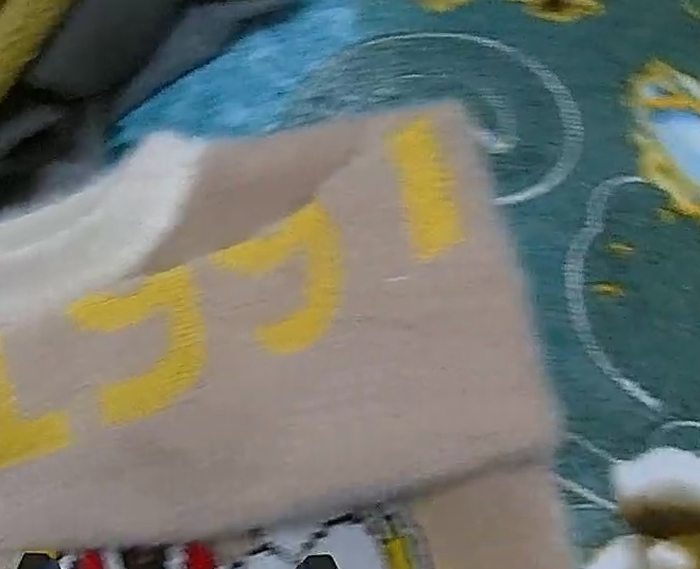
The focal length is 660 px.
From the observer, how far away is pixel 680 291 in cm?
25.5

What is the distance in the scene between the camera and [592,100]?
0.276m

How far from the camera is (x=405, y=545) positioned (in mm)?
244

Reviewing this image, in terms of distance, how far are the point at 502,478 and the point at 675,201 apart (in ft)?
0.462

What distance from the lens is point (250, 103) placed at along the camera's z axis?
301 millimetres

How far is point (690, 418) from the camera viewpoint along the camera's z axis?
0.245 metres

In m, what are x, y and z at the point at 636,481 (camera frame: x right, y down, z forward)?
(0.122, 0.073, 0.244)

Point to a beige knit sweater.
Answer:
(266,331)

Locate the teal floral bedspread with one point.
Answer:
(692, 76)

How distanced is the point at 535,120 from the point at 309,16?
0.117 meters

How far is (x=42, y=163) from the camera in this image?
0.278m

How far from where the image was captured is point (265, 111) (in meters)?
0.298

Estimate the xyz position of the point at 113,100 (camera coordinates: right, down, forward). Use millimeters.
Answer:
(-110, -93, 297)

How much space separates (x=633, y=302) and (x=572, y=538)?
3.84 inches

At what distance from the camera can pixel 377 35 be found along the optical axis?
29.7 centimetres

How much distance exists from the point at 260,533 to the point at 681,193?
234 millimetres
